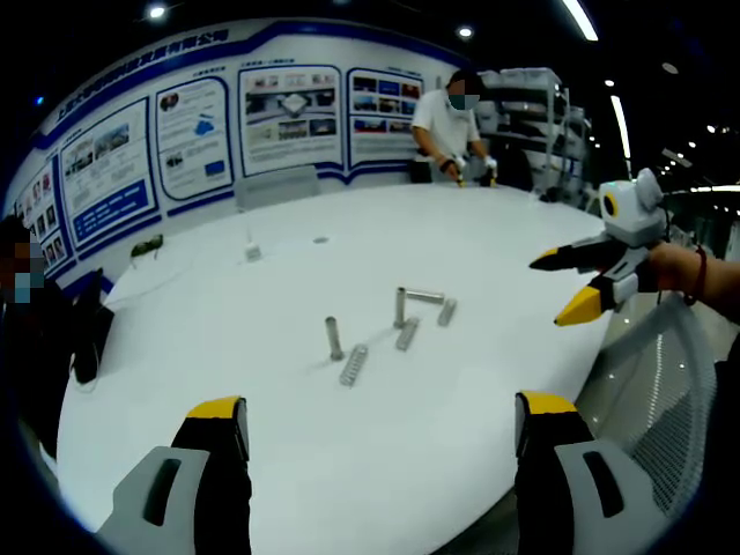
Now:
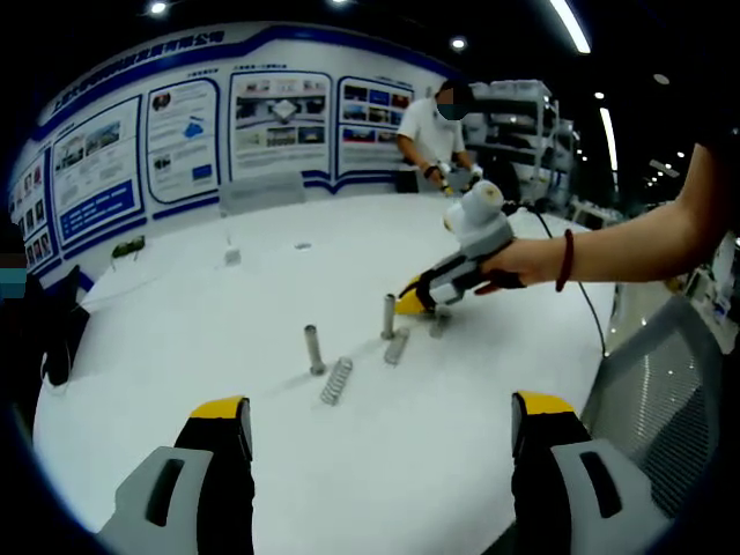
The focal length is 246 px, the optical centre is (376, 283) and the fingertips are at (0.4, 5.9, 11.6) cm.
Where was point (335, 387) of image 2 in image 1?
[352, 371]
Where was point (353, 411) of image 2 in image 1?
[368, 394]
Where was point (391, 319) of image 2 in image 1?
[402, 310]
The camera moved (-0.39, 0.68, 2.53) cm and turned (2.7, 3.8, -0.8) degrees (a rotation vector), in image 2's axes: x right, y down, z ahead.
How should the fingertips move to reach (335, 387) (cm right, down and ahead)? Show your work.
Same point in image 1: (352, 371)
Lens distortion: small
With the camera's turn undone = (352, 371) rotated by (-2.7, -3.8, 0.8) degrees = (333, 385)
Disparity in x = 333 − 335 = -2 px, too small to triangulate
Estimated depth ≈ 22.2 cm
Right of the camera ≈ -4.0 cm
Down from the camera ≈ 10.1 cm
From the fingertips = (right, down, depth) − fingertips = (-4.0, 10.1, 22.2) − (0.4, 5.9, 11.6) = (-4.4, 4.2, 10.6) cm
Is that point where the fingertips would close? no
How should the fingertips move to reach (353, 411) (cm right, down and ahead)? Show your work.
Same point in image 1: (368, 394)
Lens distortion: small
With the camera's turn undone = (368, 394) rotated by (-2.7, -3.8, 0.8) degrees = (350, 409)
Disparity in x = 350 − 353 = -3 px, too small to triangulate
Estimated depth ≈ 20.2 cm
Right of the camera ≈ -2.1 cm
Down from the camera ≈ 11.7 cm
From the fingertips = (right, down, depth) − fingertips = (-2.1, 11.7, 20.2) − (0.4, 5.9, 11.6) = (-2.5, 5.8, 8.6) cm
Is that point where the fingertips would close? no
